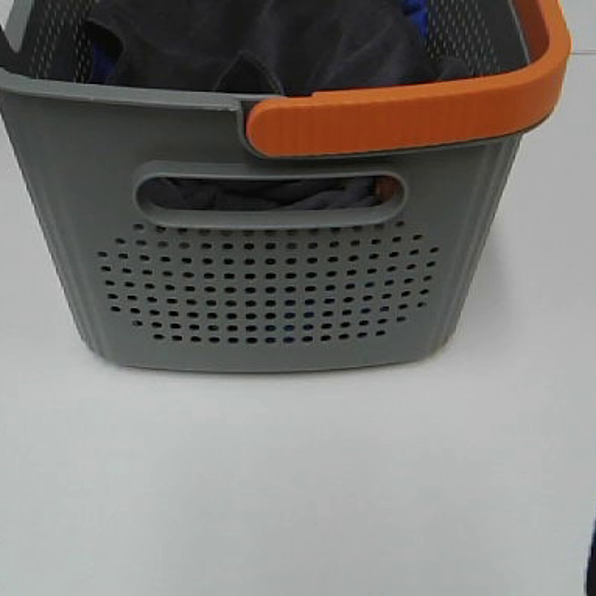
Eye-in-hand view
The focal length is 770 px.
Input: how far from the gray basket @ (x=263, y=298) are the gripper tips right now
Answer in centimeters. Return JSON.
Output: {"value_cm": 27.4}
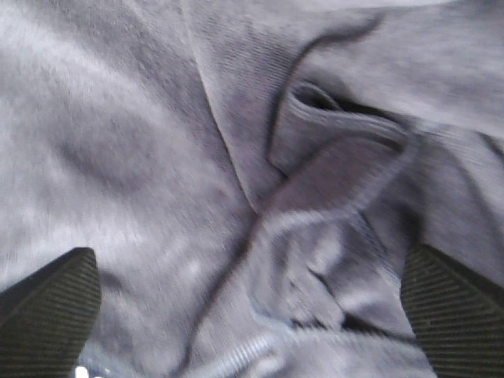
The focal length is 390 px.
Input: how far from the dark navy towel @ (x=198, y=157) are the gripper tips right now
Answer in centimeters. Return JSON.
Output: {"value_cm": 8.4}
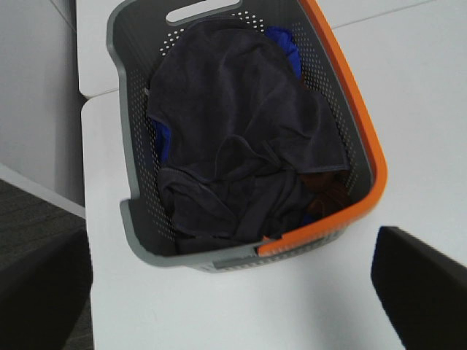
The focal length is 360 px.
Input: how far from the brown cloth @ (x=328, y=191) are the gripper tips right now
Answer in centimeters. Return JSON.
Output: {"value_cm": 36.2}
